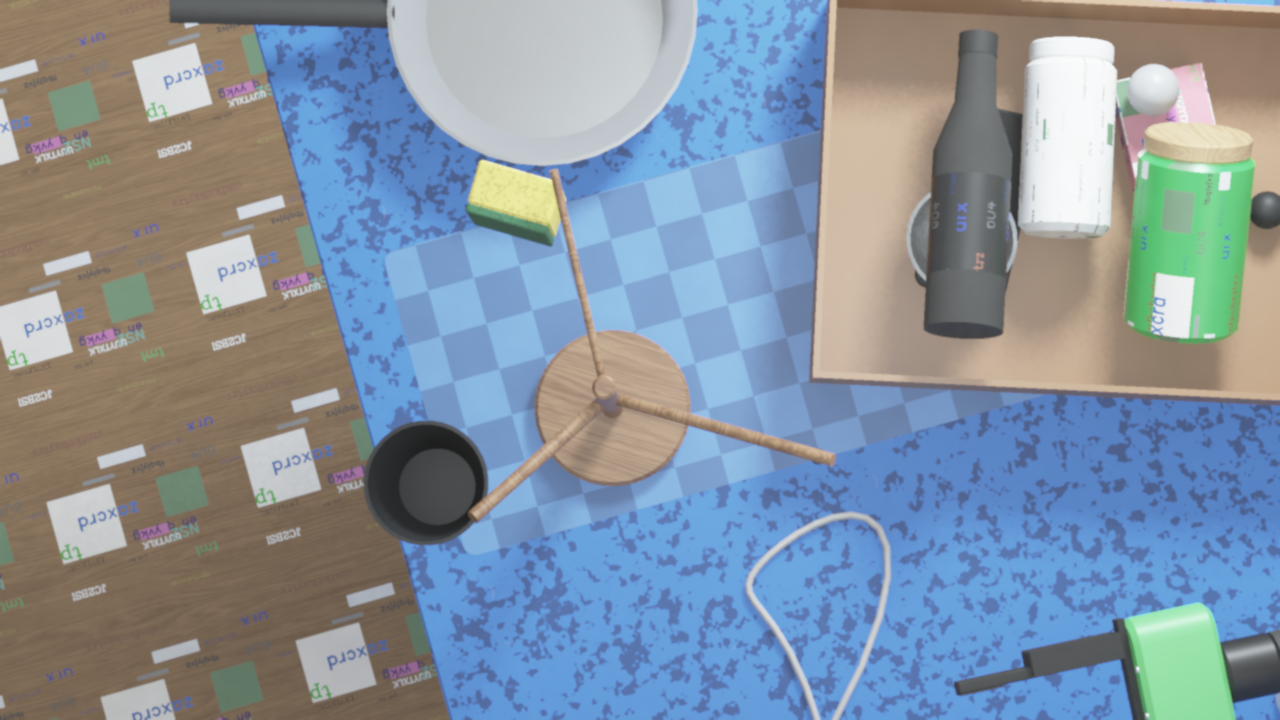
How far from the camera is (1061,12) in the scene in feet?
8.403

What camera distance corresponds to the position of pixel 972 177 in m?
2.469

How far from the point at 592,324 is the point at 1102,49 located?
1.657ft

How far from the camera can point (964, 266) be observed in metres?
2.456

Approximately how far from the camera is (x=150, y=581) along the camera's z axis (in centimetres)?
345.0

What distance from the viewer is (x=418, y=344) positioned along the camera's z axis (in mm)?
2581

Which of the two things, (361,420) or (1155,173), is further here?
(361,420)

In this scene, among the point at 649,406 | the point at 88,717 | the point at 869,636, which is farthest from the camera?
the point at 88,717

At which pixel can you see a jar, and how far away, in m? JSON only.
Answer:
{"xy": [1189, 232], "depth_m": 2.466}

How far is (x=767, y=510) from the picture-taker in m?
2.569

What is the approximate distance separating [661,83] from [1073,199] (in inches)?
13.03

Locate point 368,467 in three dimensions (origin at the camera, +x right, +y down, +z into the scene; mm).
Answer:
(-194, 77, 2363)

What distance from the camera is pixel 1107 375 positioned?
257.0 cm

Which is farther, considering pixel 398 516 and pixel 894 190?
pixel 894 190

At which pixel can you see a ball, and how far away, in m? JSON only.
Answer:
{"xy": [1265, 210], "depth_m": 2.547}

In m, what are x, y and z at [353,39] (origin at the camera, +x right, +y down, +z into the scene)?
(-0.225, -0.252, 2.596)

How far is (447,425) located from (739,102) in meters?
0.399

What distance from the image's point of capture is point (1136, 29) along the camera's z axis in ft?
8.485

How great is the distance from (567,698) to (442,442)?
254 mm
